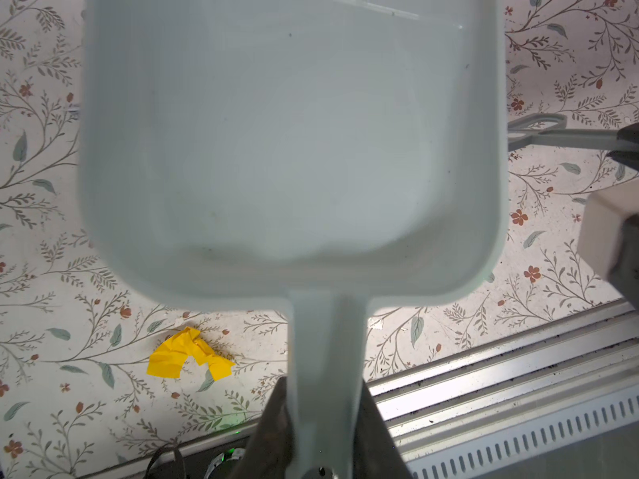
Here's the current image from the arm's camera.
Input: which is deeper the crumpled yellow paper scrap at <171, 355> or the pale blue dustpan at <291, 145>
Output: crumpled yellow paper scrap
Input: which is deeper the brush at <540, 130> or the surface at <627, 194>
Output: brush at <540, 130>
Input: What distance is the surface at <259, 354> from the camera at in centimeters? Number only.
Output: 30.5
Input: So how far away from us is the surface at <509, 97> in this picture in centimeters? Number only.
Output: 31.3
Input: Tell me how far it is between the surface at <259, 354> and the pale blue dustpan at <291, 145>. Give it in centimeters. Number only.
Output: 26.1
